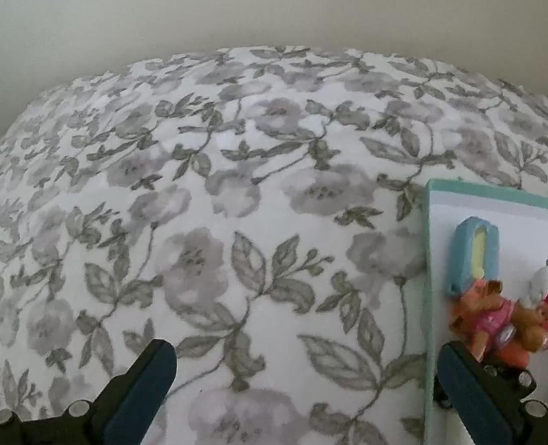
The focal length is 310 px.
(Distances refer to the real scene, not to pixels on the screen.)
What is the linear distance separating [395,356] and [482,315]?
6.4 centimetres

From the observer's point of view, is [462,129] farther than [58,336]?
Yes

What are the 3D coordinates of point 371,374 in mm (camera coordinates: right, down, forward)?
(61, 97, 174)

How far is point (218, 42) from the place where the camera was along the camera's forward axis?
1.587 ft

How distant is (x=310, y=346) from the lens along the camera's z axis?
7.51 inches

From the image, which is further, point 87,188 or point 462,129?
point 87,188

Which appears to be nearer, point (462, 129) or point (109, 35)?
point (462, 129)

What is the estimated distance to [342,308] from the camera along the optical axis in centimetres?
20.2

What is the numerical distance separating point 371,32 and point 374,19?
2.3cm

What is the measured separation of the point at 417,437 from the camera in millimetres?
144

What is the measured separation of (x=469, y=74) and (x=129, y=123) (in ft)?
1.60

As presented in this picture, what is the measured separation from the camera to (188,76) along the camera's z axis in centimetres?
42.3

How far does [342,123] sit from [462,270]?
7.60 inches

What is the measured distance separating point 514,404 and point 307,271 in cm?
17.4

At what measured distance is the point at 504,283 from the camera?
186 mm

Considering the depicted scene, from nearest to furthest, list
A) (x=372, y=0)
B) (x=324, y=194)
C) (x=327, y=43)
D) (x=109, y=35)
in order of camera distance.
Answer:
1. (x=324, y=194)
2. (x=372, y=0)
3. (x=327, y=43)
4. (x=109, y=35)

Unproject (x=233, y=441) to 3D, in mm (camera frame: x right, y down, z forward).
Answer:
(-29, 138, 160)

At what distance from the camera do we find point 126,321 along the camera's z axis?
219 millimetres

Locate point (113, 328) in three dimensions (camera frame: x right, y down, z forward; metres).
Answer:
(-0.131, 0.081, 0.216)

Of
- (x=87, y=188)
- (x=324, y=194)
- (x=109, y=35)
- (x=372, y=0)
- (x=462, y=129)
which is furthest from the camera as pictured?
(x=109, y=35)

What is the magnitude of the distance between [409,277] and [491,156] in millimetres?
177

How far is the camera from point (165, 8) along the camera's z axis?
1.445 ft

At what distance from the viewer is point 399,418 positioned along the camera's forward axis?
6.06 inches
